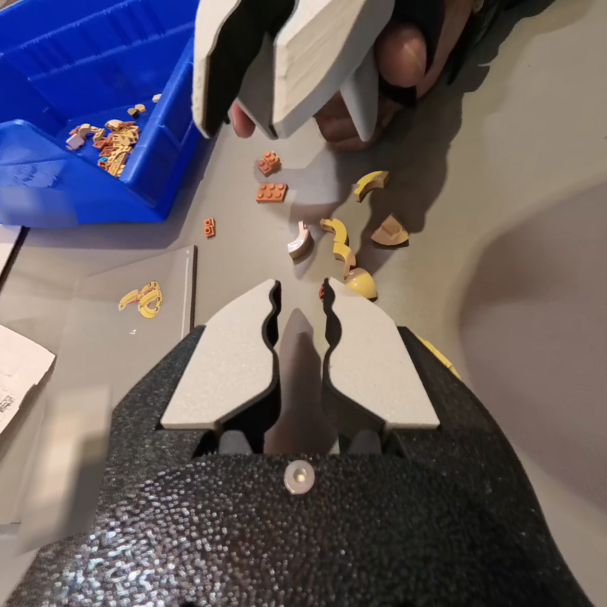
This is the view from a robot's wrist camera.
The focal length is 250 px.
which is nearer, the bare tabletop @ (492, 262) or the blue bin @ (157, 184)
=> the bare tabletop
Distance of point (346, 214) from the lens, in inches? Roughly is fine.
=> 7 in
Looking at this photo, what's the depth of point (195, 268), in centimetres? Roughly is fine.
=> 20 cm
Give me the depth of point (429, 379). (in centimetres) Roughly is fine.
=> 7 cm
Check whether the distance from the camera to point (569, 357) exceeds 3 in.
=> yes
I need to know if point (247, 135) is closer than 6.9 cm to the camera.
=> no
